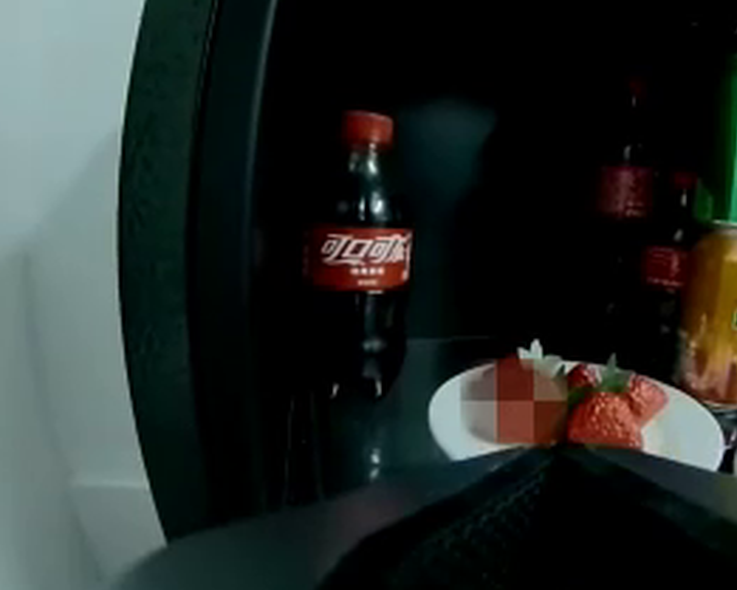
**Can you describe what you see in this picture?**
A dark bottle with a red cap and red label stands near a white plate of strawberries in a dark space, with more bottles and an orange-yellow container on the right.

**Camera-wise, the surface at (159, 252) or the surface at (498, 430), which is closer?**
the surface at (159, 252)

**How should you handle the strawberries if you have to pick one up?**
Grip it gently, because the soft fruit bruises easily.

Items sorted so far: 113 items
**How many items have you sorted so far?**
113 items

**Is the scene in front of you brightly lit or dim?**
It is mostly dim, with a very dark background.

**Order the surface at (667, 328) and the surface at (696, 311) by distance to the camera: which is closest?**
the surface at (696, 311)

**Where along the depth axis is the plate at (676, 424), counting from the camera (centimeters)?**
roughly 17.5 centimetres

